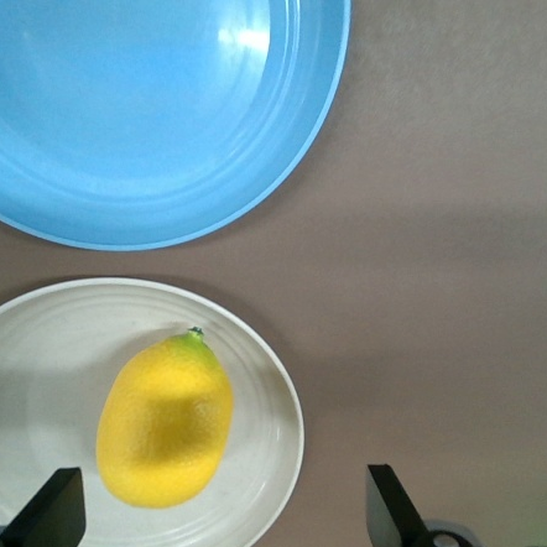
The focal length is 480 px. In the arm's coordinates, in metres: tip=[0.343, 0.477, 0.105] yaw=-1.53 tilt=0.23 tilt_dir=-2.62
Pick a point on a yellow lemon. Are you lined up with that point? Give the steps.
Yellow lemon: pixel (163, 421)
Where the gripper would land: (218, 387)
Gap right in the image ≈ -0.024 m
Gap up in the image ≈ -0.007 m
Image right, in the arm's axes = (cos(yaw), sin(yaw)) = (cos(-1.53), sin(-1.53)) = (0.041, -0.999)
Image up, in the arm's axes = (-sin(yaw), cos(yaw)) = (0.999, 0.041)
Move = gap right × image right + gap up × image up = -0.024 × (0.041, -0.999) + (-0.007) × (0.999, 0.041) = (-0.008, 0.024) m
Goal = tip + move = (0.343, 0.477) + (-0.008, 0.024) = (0.335, 0.501) m
Length of the move = √((-0.008)² + 0.024²) = 0.025 m
Lined up (within 0.02 m)? 0.025 ≥ 0.02, so no
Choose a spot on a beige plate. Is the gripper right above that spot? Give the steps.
Beige plate: pixel (20, 384)
Where the gripper would land: (218, 387)
Gap right in the image ≈ -0.102 m
Gap up in the image ≈ -0.011 m
Image right, in the arm's axes = (cos(yaw), sin(yaw)) = (cos(-1.53), sin(-1.53)) = (0.041, -0.999)
Image up, in the arm's axes = (-sin(yaw), cos(yaw)) = (0.999, 0.041)
Move = gap right × image right + gap up × image up = -0.102 × (0.041, -0.999) + (-0.011) × (0.999, 0.041) = (-0.015, 0.101) m
Goal = tip + move = (0.343, 0.477) + (-0.015, 0.101) = (0.328, 0.578) m
Length of the move = √((-0.015)² + 0.101²) = 0.102 m
Lined up (within 0.02 m)? 0.102 ≥ 0.02, so no
